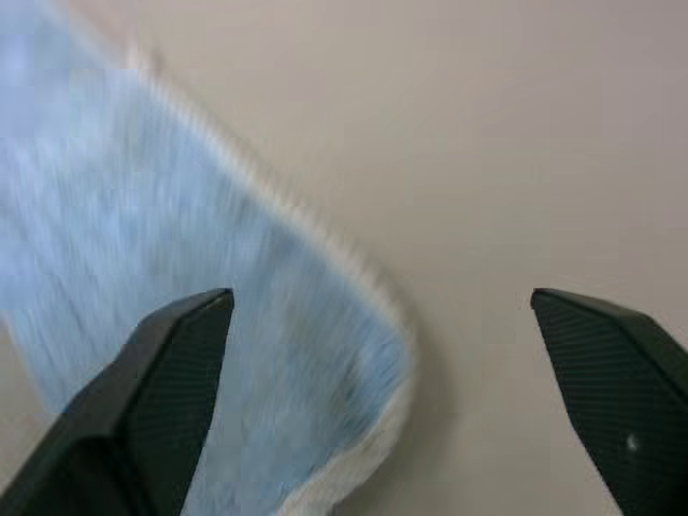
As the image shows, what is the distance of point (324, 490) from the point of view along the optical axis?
0.12 meters

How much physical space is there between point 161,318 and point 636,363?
7.9cm

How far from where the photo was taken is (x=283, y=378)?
0.13m

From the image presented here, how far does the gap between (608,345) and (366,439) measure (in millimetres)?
74

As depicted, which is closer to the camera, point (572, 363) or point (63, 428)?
point (63, 428)

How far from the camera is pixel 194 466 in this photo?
0.07m

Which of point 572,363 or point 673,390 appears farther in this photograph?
point 572,363

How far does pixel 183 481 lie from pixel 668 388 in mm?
76

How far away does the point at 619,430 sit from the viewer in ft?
0.23

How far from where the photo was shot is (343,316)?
141 mm

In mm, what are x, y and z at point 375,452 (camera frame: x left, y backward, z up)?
(-11, -121, -56)

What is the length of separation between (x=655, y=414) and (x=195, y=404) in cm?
7.5

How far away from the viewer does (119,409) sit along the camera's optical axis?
2.21 inches

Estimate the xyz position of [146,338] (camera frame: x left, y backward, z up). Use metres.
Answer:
(0.031, -0.068, -0.013)

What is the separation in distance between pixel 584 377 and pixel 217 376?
0.07 m

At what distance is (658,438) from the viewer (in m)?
0.06

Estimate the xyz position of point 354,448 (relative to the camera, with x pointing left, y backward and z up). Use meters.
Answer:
(-0.005, -0.123, -0.056)

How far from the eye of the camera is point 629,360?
0.07m

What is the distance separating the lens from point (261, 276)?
15.0cm

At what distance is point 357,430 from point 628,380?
0.08 meters
